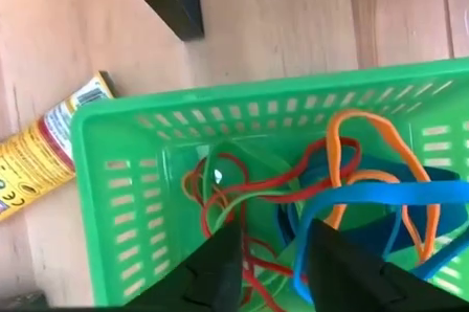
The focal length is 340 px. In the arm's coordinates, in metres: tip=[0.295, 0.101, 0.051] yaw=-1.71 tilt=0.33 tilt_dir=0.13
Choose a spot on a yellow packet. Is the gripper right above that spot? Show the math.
Yellow packet: at (14, 165)
Where the gripper would land: (282, 222)
Gap right in the picture ≈ -0.121 m
Gap up in the picture ≈ 0.025 m
Picture right, in the arm's axes = (cos(yaw), sin(yaw)) = (cos(-1.71), sin(-1.71)) = (-0.139, -0.990)
Picture up, in the arm's axes = (-sin(yaw), cos(yaw)) = (0.990, -0.139)
Move = gap right · picture right + gap up · picture up = -0.121 · (-0.139, -0.990) + 0.025 · (0.990, -0.139) = (0.042, 0.116) m
New position = tip + move = (0.295, 0.101) + (0.042, 0.116) = (0.337, 0.217) m
Distance to move = √(0.042² + 0.116²) = 0.123 m
Lined up (within 0.02 m)? 0.123 ≥ 0.02, so no
